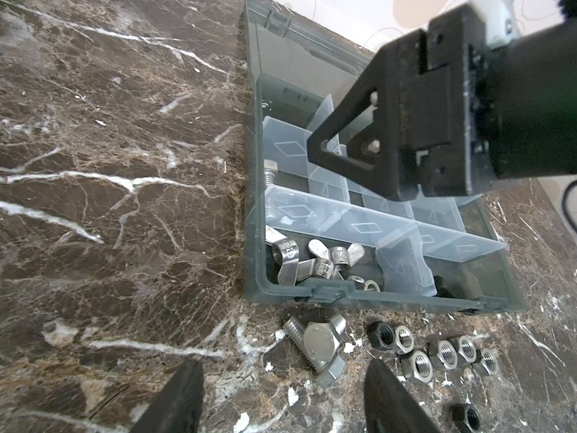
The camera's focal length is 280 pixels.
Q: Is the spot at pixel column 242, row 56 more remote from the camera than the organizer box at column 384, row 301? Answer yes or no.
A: Yes.
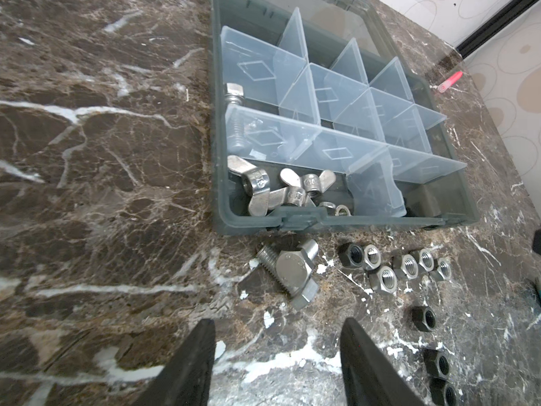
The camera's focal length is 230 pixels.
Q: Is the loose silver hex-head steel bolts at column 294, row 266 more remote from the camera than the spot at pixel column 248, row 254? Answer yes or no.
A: No.
